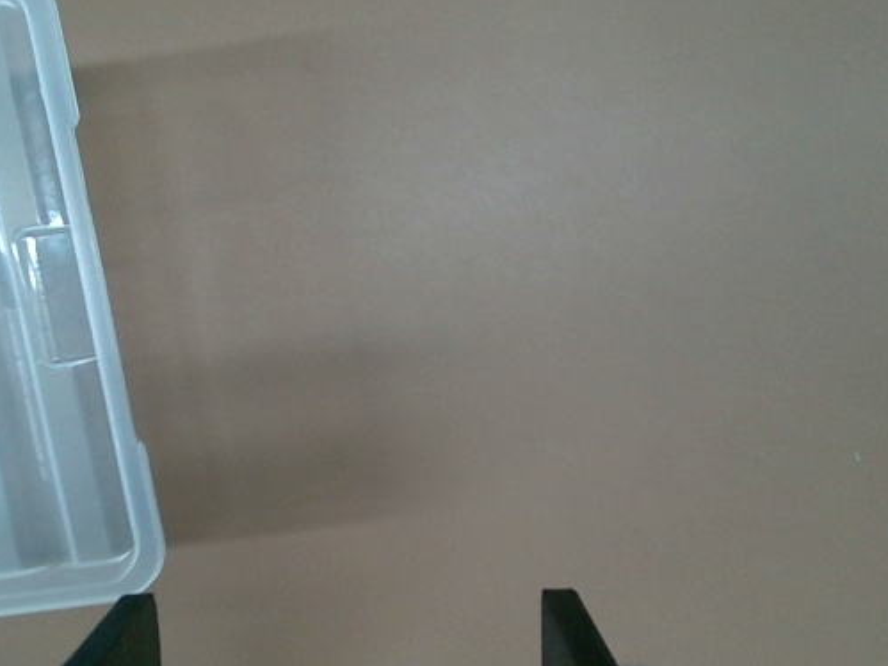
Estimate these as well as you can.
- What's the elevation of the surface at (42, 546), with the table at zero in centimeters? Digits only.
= 16.6
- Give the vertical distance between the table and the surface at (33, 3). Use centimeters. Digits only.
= 19.0
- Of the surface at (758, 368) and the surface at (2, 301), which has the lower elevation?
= surface at (758, 368)
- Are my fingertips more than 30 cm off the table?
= yes
